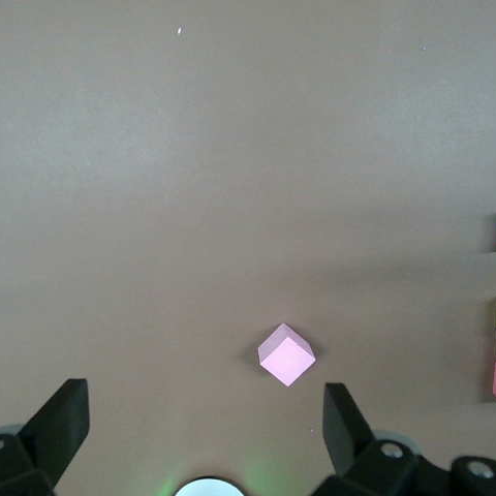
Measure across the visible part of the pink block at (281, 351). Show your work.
True size ≈ 7.8 cm
Edge pixels: (267, 338), (303, 372)
Size in pixels = √((303 - 267)² + (372 - 338)²) = 50 px
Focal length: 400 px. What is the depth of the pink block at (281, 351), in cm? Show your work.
Distance from the camera = focal length · true size / size in pixels = 400 · 7.8 / 50 = 62.4 cm
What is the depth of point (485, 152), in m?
0.61
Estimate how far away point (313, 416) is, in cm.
70.4
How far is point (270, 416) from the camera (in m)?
0.70
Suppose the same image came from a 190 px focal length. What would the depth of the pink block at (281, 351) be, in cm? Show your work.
Distance from the camera = focal length · true size / size in pixels = 190 · 7.8 / 50 = 29.6 cm
